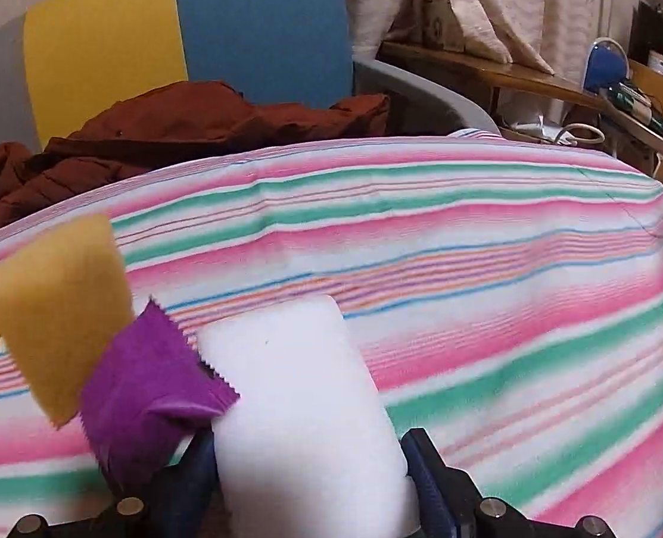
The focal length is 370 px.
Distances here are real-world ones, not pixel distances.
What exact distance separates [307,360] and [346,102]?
440 millimetres

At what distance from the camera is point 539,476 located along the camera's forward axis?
103mm

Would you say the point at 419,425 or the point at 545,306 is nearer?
the point at 419,425

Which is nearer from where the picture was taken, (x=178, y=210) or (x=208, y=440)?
(x=208, y=440)

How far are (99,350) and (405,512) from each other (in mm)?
118

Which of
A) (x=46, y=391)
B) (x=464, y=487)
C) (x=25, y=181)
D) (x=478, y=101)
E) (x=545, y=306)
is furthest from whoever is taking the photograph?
(x=478, y=101)

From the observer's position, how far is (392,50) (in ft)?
3.017

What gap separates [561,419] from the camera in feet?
0.393

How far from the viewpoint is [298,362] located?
0.402 feet

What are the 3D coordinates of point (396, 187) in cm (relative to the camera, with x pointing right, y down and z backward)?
(4.5, -5.8, -25.2)

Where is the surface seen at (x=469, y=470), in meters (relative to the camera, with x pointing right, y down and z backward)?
(0.050, 0.068, -0.107)

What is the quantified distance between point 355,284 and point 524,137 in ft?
2.660

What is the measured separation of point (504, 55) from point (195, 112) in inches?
35.50

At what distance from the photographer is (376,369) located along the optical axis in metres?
0.142

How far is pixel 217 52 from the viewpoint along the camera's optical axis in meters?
0.671

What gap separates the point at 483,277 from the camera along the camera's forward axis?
0.605ft

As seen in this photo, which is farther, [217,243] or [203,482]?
[217,243]

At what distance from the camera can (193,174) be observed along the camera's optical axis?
0.273 m

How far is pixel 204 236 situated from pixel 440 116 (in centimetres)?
45.3

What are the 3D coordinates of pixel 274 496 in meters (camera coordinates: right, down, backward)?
(-0.016, 0.063, -0.087)

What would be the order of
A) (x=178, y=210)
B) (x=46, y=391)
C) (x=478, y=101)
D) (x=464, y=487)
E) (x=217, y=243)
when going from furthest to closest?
1. (x=478, y=101)
2. (x=178, y=210)
3. (x=217, y=243)
4. (x=46, y=391)
5. (x=464, y=487)

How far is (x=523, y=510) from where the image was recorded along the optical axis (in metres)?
0.094

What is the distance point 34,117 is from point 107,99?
19.2 cm
